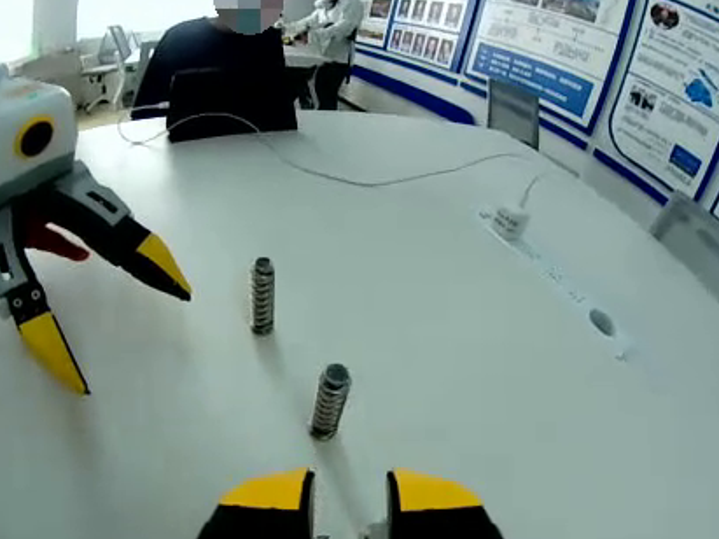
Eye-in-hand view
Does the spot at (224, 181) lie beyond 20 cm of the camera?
Yes.
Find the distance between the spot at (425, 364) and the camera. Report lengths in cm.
Approx. 25.4 cm.
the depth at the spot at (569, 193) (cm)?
Approx. 71.8 cm.
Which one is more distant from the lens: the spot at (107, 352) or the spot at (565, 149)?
The spot at (565, 149).
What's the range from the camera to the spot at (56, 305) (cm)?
Approx. 21.8 cm.
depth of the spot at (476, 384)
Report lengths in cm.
Approx. 24.7 cm.
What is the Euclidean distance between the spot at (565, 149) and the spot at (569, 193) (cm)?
Approx. 157.1 cm.
